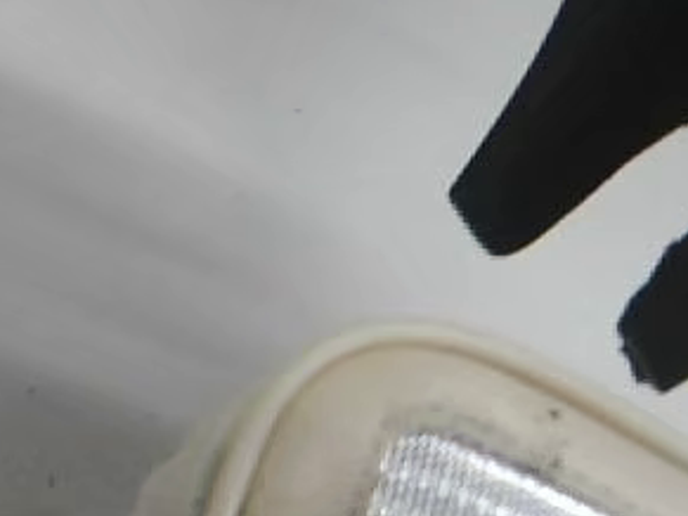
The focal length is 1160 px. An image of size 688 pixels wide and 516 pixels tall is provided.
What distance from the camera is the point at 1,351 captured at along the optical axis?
0.295m

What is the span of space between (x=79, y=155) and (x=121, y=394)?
76mm

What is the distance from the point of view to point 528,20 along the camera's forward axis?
1.460ft

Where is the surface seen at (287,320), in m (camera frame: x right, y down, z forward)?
(-0.016, 0.018, 0.336)

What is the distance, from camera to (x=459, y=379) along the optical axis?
0.519ft

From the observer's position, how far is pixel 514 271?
38.1cm

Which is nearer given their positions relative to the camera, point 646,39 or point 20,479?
point 646,39

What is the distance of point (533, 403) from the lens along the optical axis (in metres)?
0.161

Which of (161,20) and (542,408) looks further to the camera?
(161,20)

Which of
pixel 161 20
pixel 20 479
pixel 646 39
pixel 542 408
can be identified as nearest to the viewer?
pixel 542 408

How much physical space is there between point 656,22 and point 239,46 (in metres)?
0.190

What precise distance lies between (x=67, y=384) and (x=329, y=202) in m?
0.107

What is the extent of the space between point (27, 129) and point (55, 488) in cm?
10.9

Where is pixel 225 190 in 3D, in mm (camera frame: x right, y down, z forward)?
(-36, -20, 351)

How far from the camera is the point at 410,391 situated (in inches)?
6.06

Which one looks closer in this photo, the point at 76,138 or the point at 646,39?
the point at 646,39

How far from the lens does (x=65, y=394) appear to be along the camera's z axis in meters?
0.297

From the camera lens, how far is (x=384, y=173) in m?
0.380

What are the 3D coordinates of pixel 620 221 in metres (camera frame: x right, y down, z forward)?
(0.094, -0.012, 0.412)

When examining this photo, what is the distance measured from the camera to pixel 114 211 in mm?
331

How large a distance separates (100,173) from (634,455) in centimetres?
21.0

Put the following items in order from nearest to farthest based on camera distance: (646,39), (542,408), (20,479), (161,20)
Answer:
(542,408) → (646,39) → (20,479) → (161,20)

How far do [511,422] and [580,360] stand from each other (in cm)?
22.1
